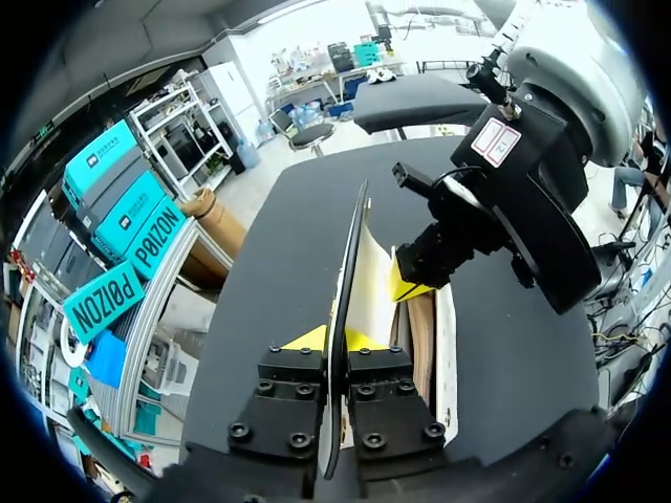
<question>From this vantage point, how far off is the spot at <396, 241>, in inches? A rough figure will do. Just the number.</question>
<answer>15</answer>
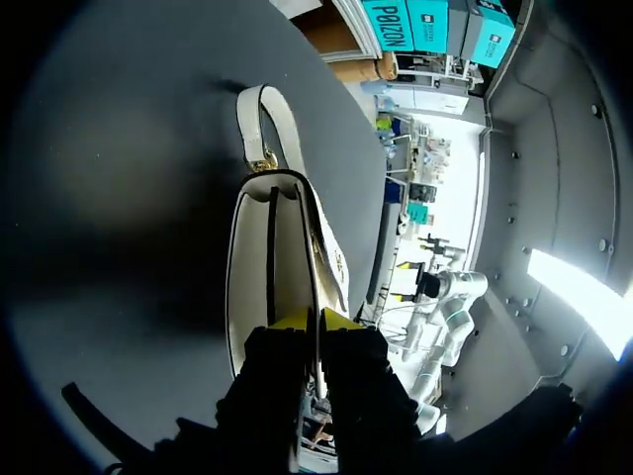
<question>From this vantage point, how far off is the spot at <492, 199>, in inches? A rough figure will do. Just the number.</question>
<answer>144</answer>
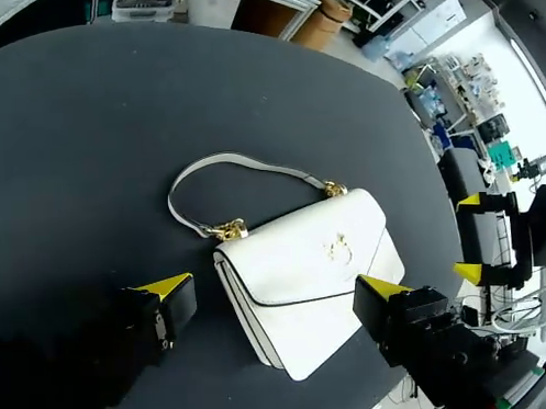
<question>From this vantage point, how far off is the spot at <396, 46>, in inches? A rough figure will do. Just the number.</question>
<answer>119</answer>
